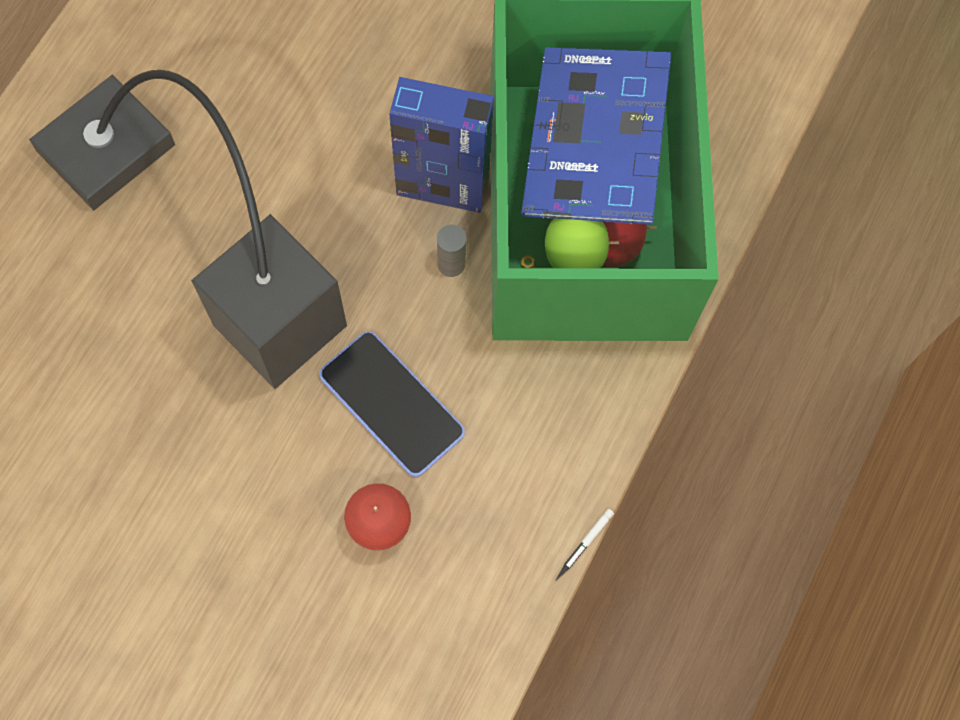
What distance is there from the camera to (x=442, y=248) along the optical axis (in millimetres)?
1352

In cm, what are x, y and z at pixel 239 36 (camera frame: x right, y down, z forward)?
(-26.4, -35.5, 149.9)

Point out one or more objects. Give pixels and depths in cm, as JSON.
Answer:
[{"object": "book", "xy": [597, 135], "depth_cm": 131.8}, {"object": "pen", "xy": [586, 542], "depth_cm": 132.2}]

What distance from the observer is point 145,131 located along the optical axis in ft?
4.675

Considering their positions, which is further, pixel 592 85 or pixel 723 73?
pixel 723 73

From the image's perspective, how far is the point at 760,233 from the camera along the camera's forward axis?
2460 millimetres

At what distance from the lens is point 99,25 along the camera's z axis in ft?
4.921

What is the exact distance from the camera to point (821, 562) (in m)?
2.257

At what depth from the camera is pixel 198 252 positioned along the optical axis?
4.651 feet

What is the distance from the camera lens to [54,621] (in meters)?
1.296

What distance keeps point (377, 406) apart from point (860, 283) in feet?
4.391

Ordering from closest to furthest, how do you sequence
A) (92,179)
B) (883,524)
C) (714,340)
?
1. (92,179)
2. (883,524)
3. (714,340)

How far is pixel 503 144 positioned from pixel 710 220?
0.669 feet

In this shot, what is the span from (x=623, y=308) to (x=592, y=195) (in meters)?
0.111

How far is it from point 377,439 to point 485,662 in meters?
0.240

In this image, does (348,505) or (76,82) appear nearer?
(348,505)

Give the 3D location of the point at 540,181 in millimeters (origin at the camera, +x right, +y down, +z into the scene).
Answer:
(58, -171, 1311)

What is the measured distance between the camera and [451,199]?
1421 mm
